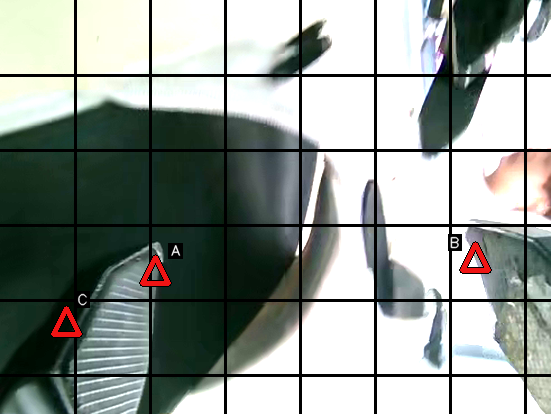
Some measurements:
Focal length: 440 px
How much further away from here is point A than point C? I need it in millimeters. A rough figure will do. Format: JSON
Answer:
{"value_mm": 35}
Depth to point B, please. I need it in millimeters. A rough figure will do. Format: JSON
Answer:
{"value_mm": 102}
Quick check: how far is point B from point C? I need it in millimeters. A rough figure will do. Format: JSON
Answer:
{"value_mm": 86}
